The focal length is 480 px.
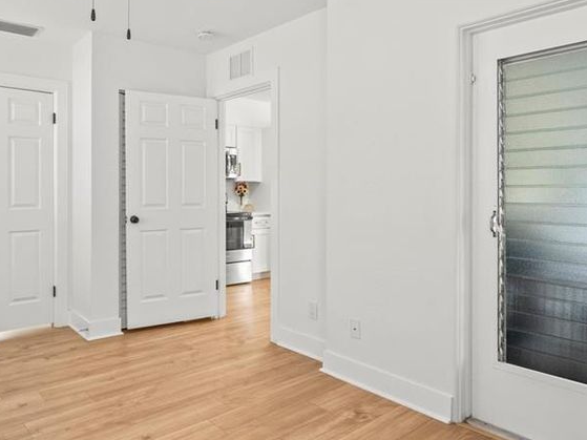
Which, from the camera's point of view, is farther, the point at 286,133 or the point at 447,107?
the point at 286,133

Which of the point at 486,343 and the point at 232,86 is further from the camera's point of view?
the point at 232,86

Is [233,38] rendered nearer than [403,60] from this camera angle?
No

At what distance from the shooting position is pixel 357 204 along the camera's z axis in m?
3.08

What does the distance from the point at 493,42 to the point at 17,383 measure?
3474 mm

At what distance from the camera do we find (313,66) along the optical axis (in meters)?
3.52

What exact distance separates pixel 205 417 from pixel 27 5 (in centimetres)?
300

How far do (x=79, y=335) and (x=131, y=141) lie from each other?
1.71 meters

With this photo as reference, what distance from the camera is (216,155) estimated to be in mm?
4576

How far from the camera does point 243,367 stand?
11.2 ft

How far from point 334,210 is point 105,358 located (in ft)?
6.55

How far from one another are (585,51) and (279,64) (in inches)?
86.9

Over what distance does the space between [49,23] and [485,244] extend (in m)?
3.53

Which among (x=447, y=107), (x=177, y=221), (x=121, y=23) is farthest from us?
(x=177, y=221)

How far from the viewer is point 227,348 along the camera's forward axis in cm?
379

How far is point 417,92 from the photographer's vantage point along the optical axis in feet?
8.94

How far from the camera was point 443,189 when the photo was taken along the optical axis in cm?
263

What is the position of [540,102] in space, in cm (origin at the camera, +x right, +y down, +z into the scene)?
(120, -58, 237)

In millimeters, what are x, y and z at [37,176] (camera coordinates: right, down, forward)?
(-2257, -385, 4129)

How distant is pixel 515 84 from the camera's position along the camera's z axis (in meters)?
2.47

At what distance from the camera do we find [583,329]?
2.28 meters

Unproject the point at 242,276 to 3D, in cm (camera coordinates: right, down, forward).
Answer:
(-67, 72, 623)

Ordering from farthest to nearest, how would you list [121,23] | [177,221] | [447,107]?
[177,221]
[121,23]
[447,107]
